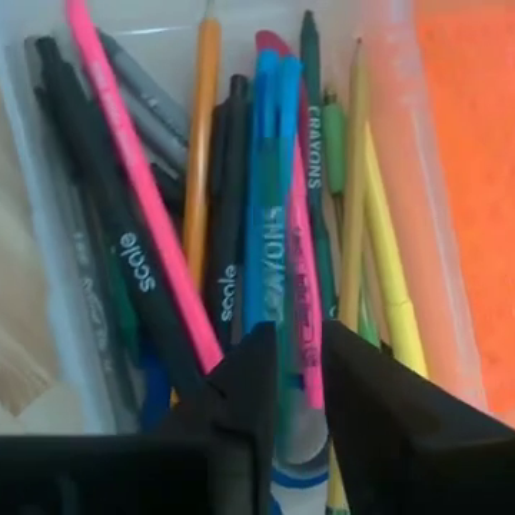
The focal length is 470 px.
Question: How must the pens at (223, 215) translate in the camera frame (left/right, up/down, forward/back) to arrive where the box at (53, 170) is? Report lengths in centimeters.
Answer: Left: 5.1 cm / up: 1.2 cm / back: 1.5 cm

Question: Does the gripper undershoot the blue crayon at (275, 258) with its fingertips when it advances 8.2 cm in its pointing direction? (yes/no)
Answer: No

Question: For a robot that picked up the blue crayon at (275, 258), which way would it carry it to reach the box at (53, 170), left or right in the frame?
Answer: Left

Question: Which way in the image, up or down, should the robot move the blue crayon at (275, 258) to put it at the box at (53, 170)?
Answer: Up

